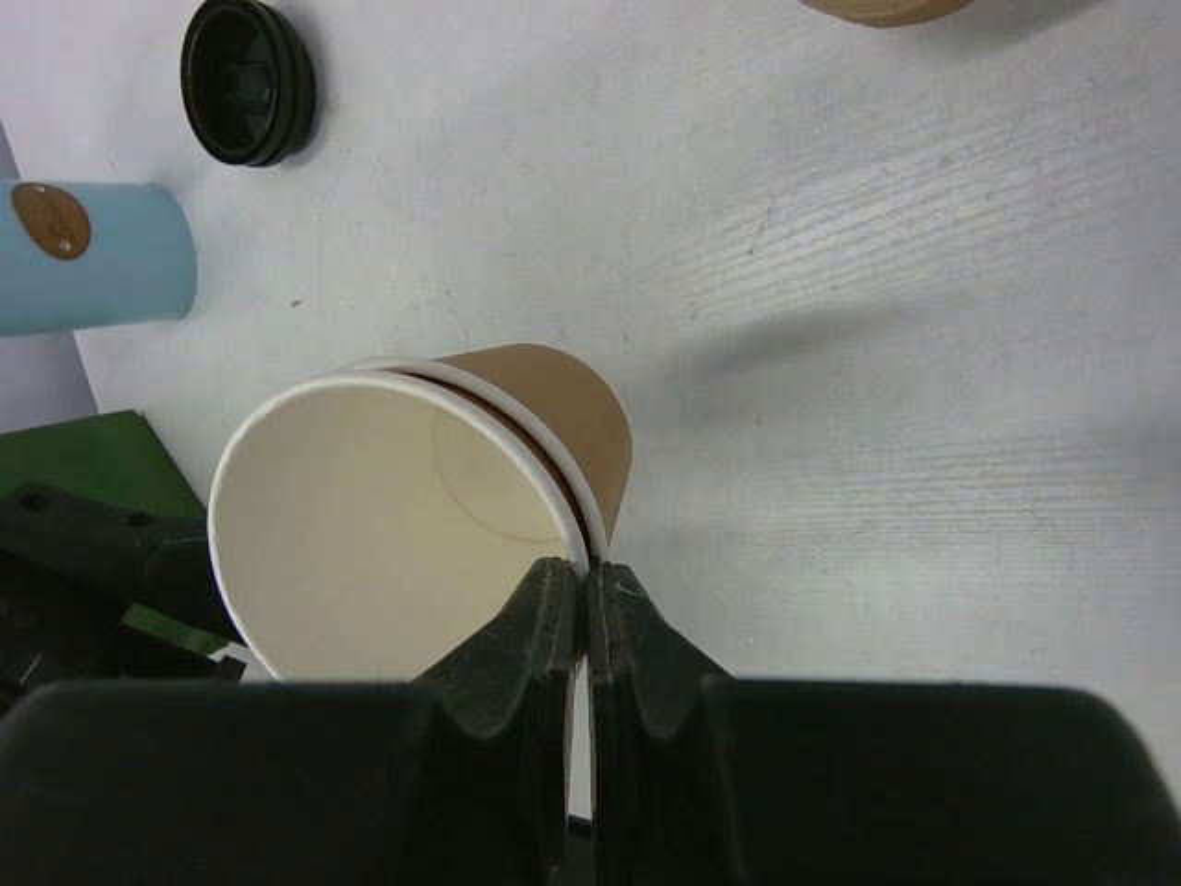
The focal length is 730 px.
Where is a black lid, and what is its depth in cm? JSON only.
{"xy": [248, 78], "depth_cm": 42.3}
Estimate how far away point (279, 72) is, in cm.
39.0
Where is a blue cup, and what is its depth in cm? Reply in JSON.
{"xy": [93, 253], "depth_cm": 48.8}
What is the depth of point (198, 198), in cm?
52.1
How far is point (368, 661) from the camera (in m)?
0.18
